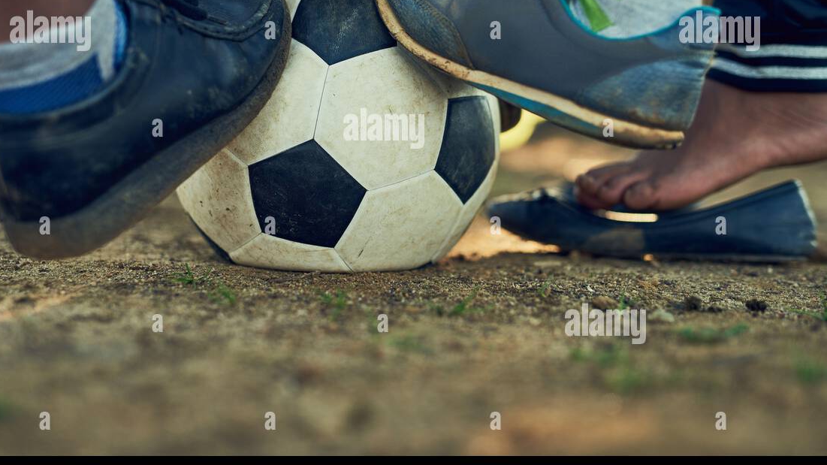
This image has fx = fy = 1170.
the soccer ball at <350, 148> width:
18 cm
farther item, the black leather shoe at <143, 109> vs the soccer ball at <350, 148>:
The soccer ball
distance the black leather shoe at <143, 109> to the blue sock at <52, 59>:
6 cm
sensor-to-blue sock at <52, 59> distance:
68 cm
distance camera to the grey sneaker with teal stripe at <549, 42>:
76 cm
